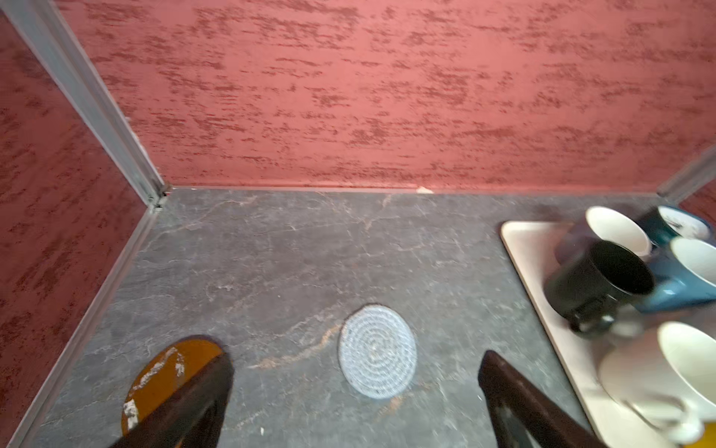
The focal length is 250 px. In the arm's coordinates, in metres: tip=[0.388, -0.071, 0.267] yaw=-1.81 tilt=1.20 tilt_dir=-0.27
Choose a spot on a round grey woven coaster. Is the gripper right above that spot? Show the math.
Round grey woven coaster: at (376, 344)
Going straight down, the gripper lands at: (338, 433)
Offset right in the image: about 0.049 m
Offset up in the image: about 0.089 m
Image right, in the arm's axes = (cos(yaw), sin(yaw)) = (cos(-1.81), sin(-1.81)) = (-0.237, -0.972)
Image up, in the arm's axes = (-sin(yaw), cos(yaw)) = (0.972, -0.237)
Move = offset right * image right + offset up * image up = 0.049 * (-0.237, -0.972) + 0.089 * (0.972, -0.237) = (0.075, -0.069) m
Goal = tip + move = (0.388, -0.071) + (0.075, -0.069) = (0.463, -0.140) m
Length of the move = sqrt(0.075^2 + (-0.069)^2) = 0.102 m
Lined up (within 0.02 m)? 0.102 >= 0.02, so no
